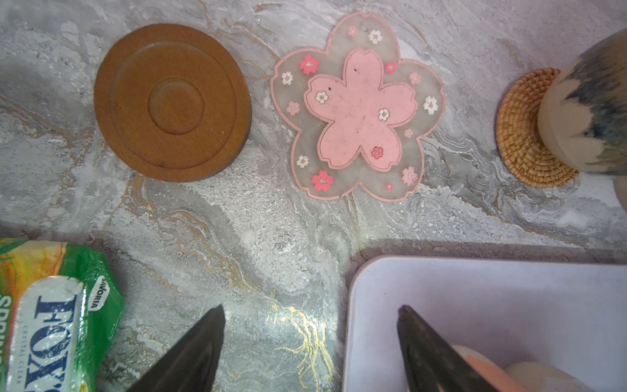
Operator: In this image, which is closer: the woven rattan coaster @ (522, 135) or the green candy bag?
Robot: Between the woven rattan coaster @ (522, 135) and the green candy bag, the one more in the foreground is the green candy bag.
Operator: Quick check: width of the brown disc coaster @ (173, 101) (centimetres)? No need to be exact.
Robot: The real-world width of the brown disc coaster @ (173, 101) is close to 11cm.
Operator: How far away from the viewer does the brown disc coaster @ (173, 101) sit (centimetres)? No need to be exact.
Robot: The brown disc coaster @ (173, 101) appears at a camera distance of 17cm.
